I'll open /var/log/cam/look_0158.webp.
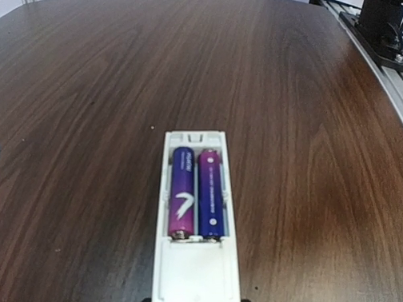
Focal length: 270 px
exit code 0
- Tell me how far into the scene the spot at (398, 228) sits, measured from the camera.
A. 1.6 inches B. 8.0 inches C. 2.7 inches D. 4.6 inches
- D. 4.6 inches
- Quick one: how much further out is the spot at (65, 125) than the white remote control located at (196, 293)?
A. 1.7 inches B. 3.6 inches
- B. 3.6 inches
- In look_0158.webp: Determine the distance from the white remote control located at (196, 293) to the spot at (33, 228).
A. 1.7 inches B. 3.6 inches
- B. 3.6 inches
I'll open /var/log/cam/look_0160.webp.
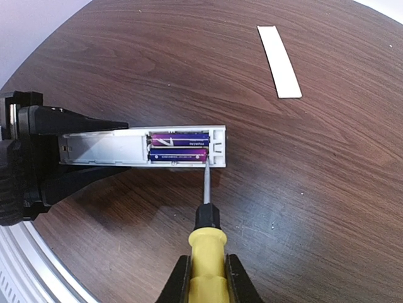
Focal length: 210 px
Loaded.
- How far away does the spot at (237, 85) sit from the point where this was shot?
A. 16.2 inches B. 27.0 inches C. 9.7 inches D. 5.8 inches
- C. 9.7 inches
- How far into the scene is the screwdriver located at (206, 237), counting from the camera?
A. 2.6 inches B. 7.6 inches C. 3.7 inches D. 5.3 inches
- C. 3.7 inches
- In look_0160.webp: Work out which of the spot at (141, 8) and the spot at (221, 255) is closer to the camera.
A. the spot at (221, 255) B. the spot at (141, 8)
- A. the spot at (221, 255)
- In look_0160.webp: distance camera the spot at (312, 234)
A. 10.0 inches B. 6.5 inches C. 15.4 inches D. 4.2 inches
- B. 6.5 inches
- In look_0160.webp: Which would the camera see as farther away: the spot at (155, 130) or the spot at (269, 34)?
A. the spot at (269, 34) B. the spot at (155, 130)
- A. the spot at (269, 34)
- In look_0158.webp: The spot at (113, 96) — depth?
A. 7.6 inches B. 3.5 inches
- A. 7.6 inches
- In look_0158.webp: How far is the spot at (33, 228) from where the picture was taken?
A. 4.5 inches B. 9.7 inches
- A. 4.5 inches
